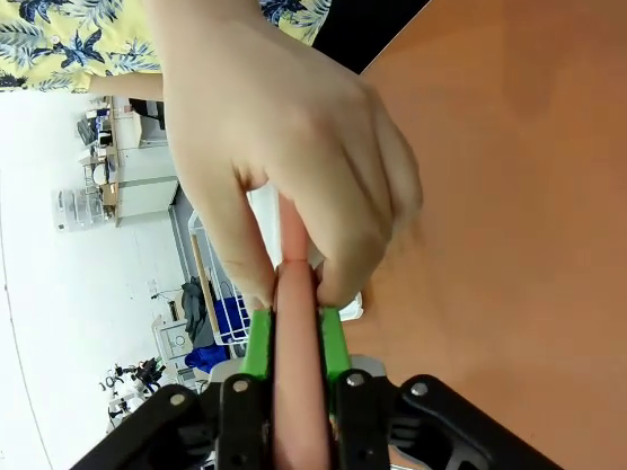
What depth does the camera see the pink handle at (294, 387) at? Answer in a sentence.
In camera coordinates, the pink handle at (294, 387) has a depth of 11.1 centimetres.
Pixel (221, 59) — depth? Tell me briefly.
Pixel (221, 59) appears at a camera distance of 16.9 centimetres.
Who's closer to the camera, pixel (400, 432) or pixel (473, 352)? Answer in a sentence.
In this photo, of pixel (400, 432) and pixel (473, 352), the one closer to the camera is pixel (400, 432).
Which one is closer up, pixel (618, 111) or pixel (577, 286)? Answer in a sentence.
Weighing pixel (618, 111) against pixel (577, 286) for camera distance, the nearer is pixel (618, 111).
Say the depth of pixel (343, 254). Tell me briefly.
In camera coordinates, pixel (343, 254) has a depth of 17.3 centimetres.
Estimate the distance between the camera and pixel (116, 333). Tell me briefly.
Pixel (116, 333) sits 482.7 centimetres from the camera.
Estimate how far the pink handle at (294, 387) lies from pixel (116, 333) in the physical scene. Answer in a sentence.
The distance from pixel (116, 333) to the pink handle at (294, 387) is 551.2 centimetres.
